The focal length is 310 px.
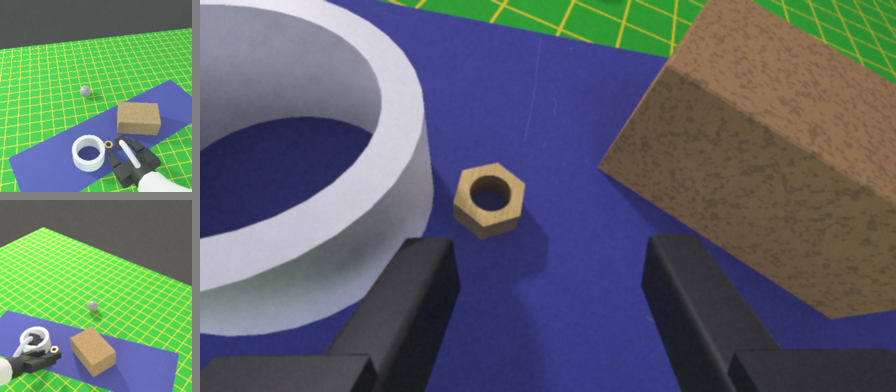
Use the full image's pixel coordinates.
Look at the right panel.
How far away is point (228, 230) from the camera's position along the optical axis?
0.107m

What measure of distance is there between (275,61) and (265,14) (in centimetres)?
1.8

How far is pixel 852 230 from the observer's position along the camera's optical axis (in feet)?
0.377

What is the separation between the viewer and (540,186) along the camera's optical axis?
0.483ft

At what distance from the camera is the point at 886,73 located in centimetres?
31.8

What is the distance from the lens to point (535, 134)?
0.162 meters

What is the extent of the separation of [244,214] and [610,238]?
140 mm

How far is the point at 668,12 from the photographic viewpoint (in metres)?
0.263

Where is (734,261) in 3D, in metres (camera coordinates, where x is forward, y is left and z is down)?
(0.154, -0.092, 0.032)

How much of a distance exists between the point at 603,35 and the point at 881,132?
162mm

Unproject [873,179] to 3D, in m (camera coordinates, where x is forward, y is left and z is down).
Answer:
(0.105, -0.109, -0.006)

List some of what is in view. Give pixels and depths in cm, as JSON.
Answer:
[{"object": "nut", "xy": [493, 184], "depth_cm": 13.4}, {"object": "box", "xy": [772, 156], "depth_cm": 11.1}]

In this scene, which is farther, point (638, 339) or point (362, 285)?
point (638, 339)

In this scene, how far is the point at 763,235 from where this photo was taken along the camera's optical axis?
13.7 cm

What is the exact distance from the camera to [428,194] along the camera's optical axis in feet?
0.383

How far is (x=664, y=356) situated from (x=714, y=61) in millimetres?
114

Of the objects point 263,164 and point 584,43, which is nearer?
point 263,164

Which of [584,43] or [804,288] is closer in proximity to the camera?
[804,288]
